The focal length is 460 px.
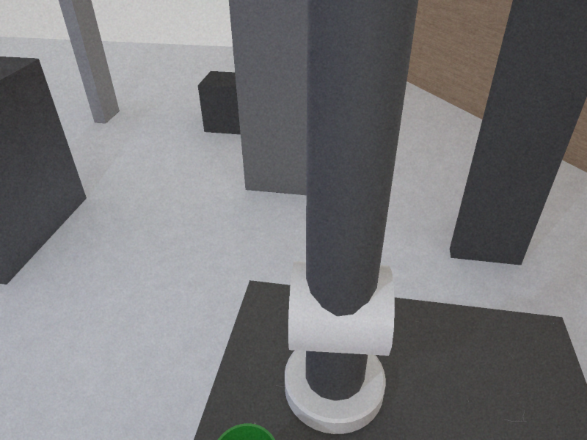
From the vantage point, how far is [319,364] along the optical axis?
59.3 centimetres

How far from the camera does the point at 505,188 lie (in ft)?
6.057

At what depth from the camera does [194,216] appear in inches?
93.70

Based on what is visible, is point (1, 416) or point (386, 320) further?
point (1, 416)

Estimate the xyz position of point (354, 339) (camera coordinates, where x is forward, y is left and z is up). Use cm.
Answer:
(52.9, -7.0, -13.7)

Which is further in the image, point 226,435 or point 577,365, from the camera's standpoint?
point 577,365

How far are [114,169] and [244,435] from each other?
250.3 centimetres

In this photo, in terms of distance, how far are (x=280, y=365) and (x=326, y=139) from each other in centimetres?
43.6

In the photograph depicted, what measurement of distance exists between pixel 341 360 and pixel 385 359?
17.3 cm

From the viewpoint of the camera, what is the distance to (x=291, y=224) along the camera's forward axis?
91.43 inches

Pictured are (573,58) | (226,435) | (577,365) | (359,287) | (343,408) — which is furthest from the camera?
(573,58)

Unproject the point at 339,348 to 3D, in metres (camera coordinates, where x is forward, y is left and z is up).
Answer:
(0.543, -0.054, -0.151)

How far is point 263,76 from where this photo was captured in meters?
2.155

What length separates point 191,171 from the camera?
8.954 ft

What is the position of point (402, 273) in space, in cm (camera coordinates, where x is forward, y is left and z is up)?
(203.1, -47.6, -23.6)

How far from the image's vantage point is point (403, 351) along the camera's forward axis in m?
0.731

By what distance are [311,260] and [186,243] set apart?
179.8 cm

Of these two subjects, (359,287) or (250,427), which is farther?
(250,427)

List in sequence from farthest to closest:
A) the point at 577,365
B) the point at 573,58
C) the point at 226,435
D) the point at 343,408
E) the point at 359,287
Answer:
1. the point at 573,58
2. the point at 577,365
3. the point at 343,408
4. the point at 226,435
5. the point at 359,287

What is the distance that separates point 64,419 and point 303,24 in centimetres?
174.7

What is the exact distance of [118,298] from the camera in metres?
1.936

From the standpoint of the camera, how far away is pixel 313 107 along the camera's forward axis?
0.388 metres

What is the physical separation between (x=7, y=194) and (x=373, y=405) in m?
1.904
